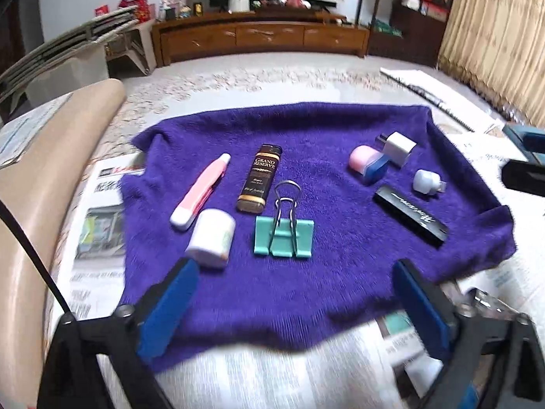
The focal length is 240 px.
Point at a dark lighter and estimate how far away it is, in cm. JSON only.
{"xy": [259, 184], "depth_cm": 20.7}
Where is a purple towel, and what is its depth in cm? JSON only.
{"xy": [337, 218], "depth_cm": 20.3}
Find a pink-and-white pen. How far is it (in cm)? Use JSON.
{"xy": [200, 197], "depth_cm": 19.4}
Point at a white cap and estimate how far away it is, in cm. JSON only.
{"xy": [211, 238], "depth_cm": 15.4}
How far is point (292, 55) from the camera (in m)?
1.730
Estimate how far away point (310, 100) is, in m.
0.353
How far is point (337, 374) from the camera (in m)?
0.123
